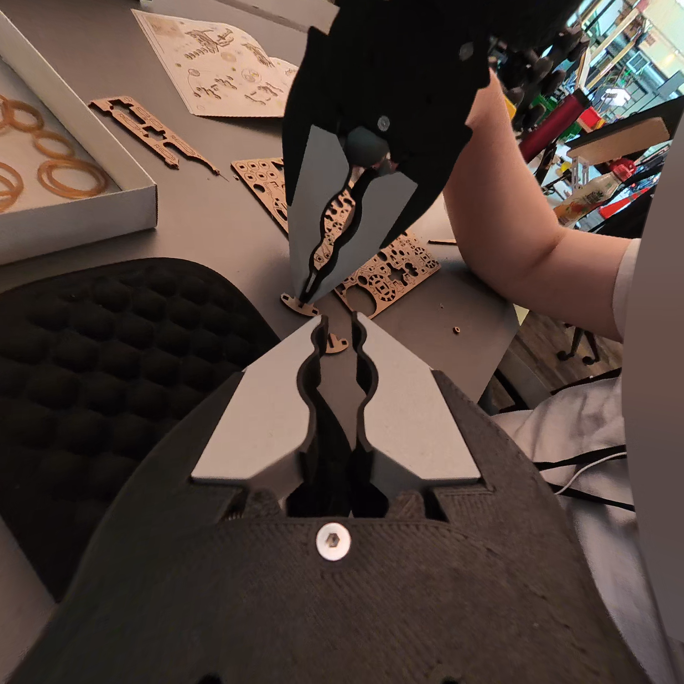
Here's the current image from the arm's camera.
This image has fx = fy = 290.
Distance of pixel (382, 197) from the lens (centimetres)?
Its depth is about 16.2 centimetres.
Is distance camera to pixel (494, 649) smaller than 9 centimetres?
Yes
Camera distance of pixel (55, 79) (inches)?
6.5 inches.
